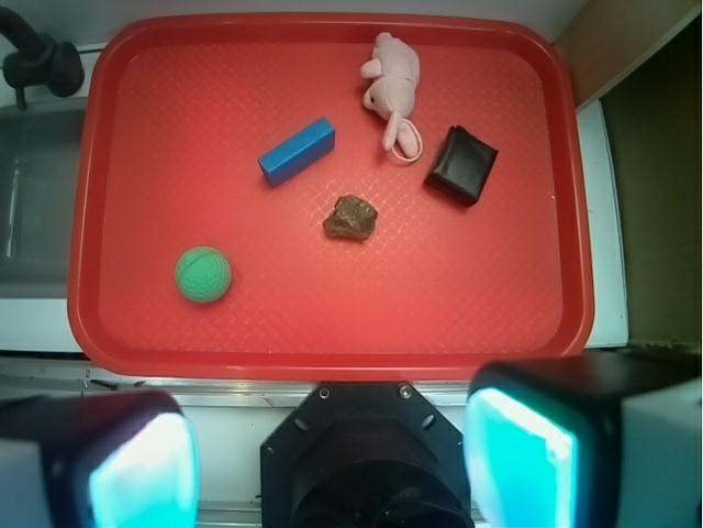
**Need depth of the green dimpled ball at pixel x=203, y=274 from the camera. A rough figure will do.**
250 mm.

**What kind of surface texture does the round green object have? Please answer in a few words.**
Dimpled and bumpy

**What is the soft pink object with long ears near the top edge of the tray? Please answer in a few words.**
A plush toy animal

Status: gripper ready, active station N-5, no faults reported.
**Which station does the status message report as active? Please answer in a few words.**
Station N-5

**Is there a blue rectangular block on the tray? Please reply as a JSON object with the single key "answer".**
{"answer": "yes"}

